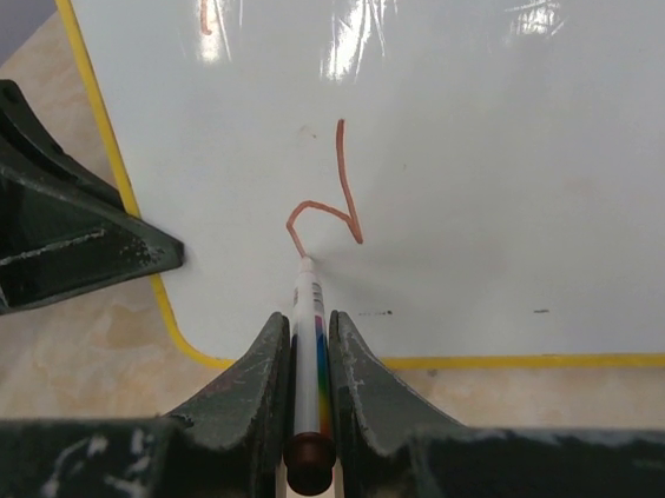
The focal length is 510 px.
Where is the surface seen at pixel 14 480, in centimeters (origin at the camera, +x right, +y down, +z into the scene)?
(-2.0, 1.4, 3.1)

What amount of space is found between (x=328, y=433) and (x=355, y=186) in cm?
12.4

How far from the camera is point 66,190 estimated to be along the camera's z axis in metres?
0.221

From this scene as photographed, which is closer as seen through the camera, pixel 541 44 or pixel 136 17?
pixel 541 44

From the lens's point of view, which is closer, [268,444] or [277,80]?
[268,444]

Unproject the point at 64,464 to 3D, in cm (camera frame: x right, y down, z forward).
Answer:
(-1.7, 1.4, 3.2)

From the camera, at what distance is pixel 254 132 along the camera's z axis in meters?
0.202

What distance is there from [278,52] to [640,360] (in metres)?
0.192

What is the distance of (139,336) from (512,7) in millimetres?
264

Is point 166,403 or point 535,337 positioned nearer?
point 535,337

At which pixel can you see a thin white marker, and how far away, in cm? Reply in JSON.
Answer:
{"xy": [304, 304], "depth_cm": 15.3}

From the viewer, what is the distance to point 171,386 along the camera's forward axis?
0.289 metres

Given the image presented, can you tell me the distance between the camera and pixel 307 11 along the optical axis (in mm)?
178

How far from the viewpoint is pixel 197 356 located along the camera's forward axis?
0.840 feet

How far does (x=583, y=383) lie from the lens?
0.784ft

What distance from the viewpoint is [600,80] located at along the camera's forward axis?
6.69 inches

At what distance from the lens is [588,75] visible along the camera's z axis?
6.70 inches

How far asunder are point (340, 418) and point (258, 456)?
31 millimetres
